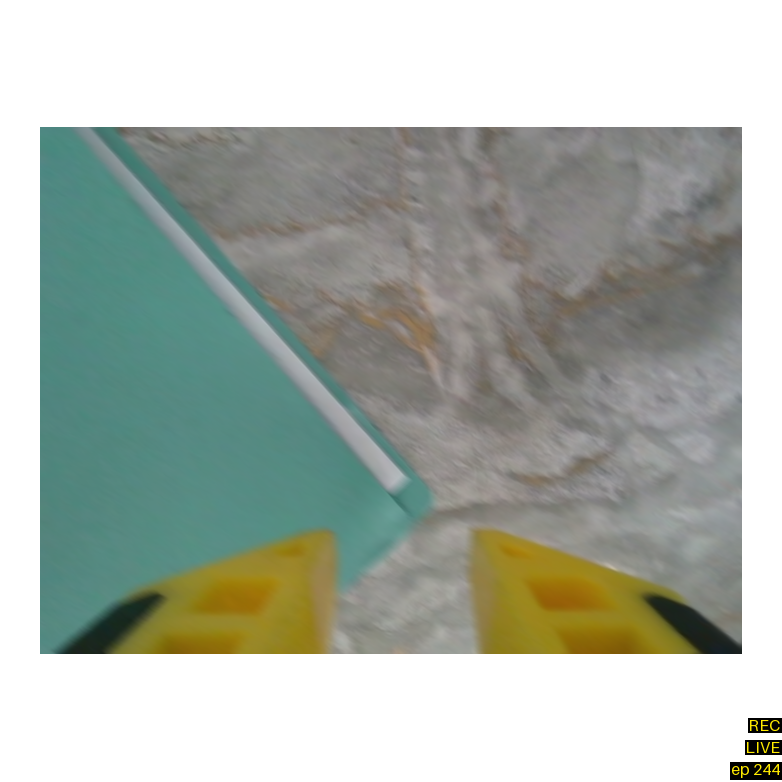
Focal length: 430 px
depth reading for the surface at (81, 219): 0.16m
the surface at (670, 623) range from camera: 0.06m
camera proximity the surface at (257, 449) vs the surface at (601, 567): The surface at (601, 567)
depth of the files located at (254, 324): 0.16m
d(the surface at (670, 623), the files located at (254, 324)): 0.15m
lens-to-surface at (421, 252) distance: 0.17m
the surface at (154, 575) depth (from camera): 0.16m
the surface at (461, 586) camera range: 0.16m
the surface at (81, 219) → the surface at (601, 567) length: 0.21m
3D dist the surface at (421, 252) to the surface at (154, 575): 0.16m
